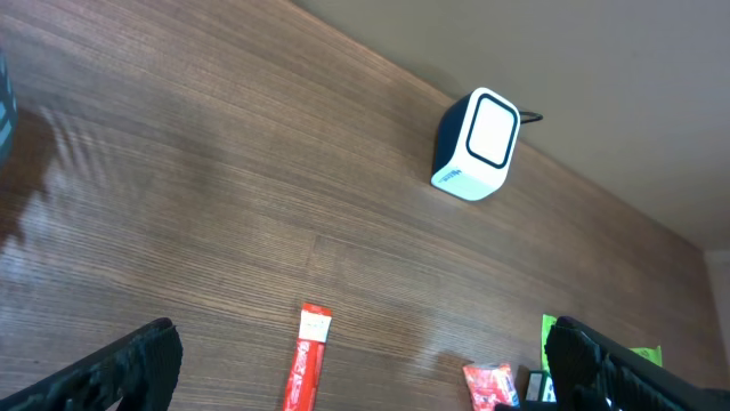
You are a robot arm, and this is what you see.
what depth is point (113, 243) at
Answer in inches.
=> 11.9in or so.
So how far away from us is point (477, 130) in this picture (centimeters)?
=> It's roughly 46.0cm from the lens.
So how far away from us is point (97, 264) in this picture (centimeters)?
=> Estimated at 29.3cm.
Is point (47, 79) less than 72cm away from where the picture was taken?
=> yes
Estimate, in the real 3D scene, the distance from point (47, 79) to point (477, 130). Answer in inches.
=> Approximately 17.2in.
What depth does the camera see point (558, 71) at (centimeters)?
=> Roughly 49.9cm.
